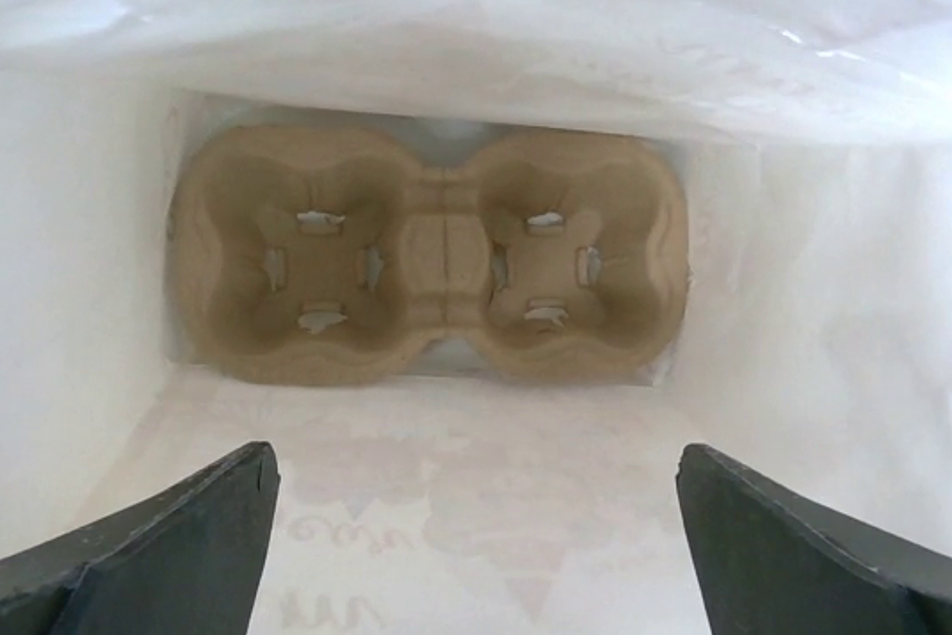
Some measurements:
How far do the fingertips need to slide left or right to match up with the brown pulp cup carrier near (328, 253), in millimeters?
Estimate: 67 mm to the left.
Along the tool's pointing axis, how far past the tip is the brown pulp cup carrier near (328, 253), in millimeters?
155 mm forward.
